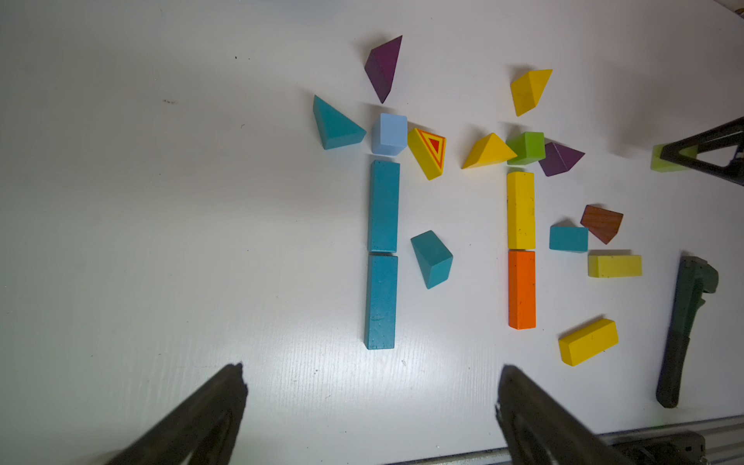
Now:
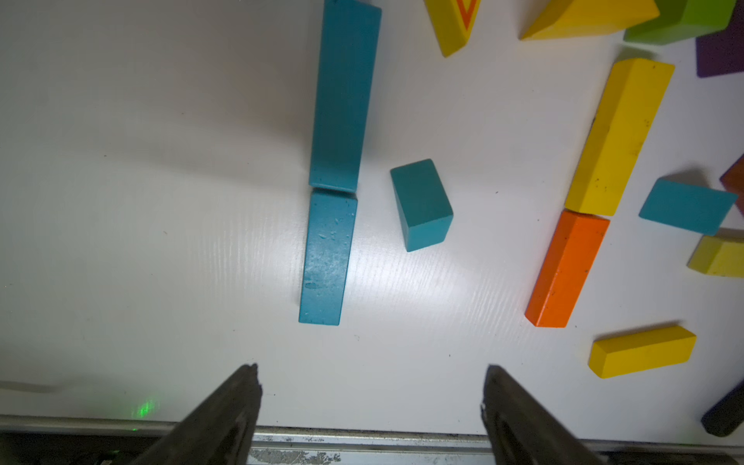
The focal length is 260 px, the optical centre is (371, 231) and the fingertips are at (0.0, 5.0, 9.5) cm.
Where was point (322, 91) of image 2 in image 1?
[375, 202]
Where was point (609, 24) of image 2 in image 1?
[499, 159]
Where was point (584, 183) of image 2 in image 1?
[514, 233]
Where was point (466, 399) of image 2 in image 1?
[485, 407]
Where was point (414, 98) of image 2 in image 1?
[417, 200]
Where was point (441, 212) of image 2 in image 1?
[446, 255]
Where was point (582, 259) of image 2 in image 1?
[528, 277]
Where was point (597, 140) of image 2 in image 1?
[512, 210]
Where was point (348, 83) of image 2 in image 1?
[388, 197]
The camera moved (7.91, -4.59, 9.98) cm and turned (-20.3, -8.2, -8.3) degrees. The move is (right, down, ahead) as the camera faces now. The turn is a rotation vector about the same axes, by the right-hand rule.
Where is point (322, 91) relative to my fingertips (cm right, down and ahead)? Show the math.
In image 1: (375, 202)
Lens distortion: small
Corrected for the turn = (375, 202) rotated by (20.3, 8.2, 8.3) degrees = (427, 103)
Shift in x = 427 - 322 = 105 px
Pixels from centre = 427 - 371 = 56 px
Depth = (focal length · move right - pixels from centre · move ahead) / shift = (260 · 7.91 - 56 · 9.98) / 105 = (2056.6 - 558.88) / 105 = 1497.72 / 105 = 14.3 cm
Right of the camera ≈ -2.7 cm
Down from the camera ≈ -7.2 cm
Offset = (right, down, depth) - fingertips = (-2.7, -7.2, 14.3) - (0.0, 5.0, 9.5) = (-2.7, -12.2, 4.8) cm
If I closed now, would that point be between the fingertips? no
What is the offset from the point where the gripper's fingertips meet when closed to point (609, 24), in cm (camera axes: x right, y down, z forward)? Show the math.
In image 1: (499, 159)
Lens distortion: small
Corrected for the turn = (499, 159) rotated by (20.3, 8.2, 8.3) degrees = (599, 60)
Shift in y = 60 - 24 = 36 px
Pixels from centre = 60 - 231 = -171 px
Depth = (focal length · move down - pixels from centre · move ahead) / shift = (260 · (-4.59) - (-171) · 9.98) / 36 = (-1193.4 - (-1706.58)) / 36 = 513.18 / 36 = 14.3 cm
Right of the camera ≈ 13.1 cm
Down from the camera ≈ -10.7 cm
Offset = (right, down, depth) - fingertips = (13.1, -10.7, 14.3) - (0.0, 5.0, 9.5) = (13.1, -15.7, 4.8) cm
If I closed now, would that point be between the fingertips? no
